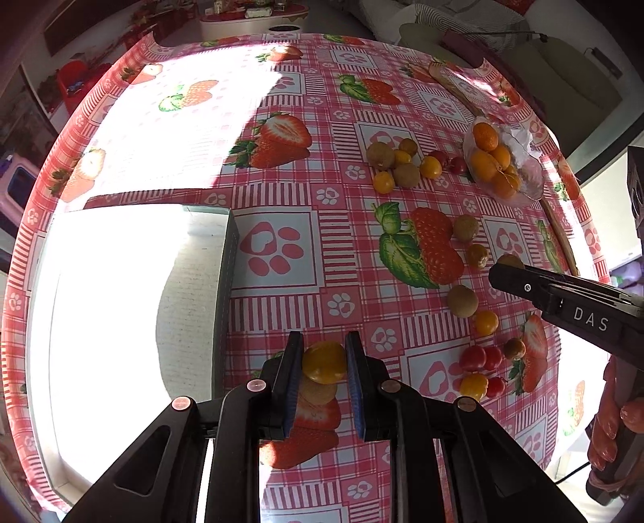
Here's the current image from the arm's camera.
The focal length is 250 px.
Which one is closer up, the small round yellow-orange fruit at (324, 362) or the sunlit white rectangular mat at (120, 281)?
Answer:
the small round yellow-orange fruit
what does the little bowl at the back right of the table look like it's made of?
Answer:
it looks like clear plastic or glass.
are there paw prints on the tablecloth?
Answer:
yes, there are
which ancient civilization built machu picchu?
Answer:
the inca built machu picchu in the 15th century.
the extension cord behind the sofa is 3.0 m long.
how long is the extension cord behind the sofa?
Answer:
3.0 m
What distance is there between the spot at pixel (169, 108) and the spot at pixel (177, 86)?
Answer:
0.07 meters
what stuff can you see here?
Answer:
there's a patterned tablecloth, a big white box or tray, lots of small round fruits, a clear bowl, a pair of wooden sticks, black gripper jaws and a hand.
Estimate depth: the spot at pixel (410, 338).
Answer:
0.18 meters
What is the distance between the small round yellow-orange fruit at (324, 362) and the sunlit white rectangular mat at (120, 281), measured point to point?
Answer:
0.18 meters
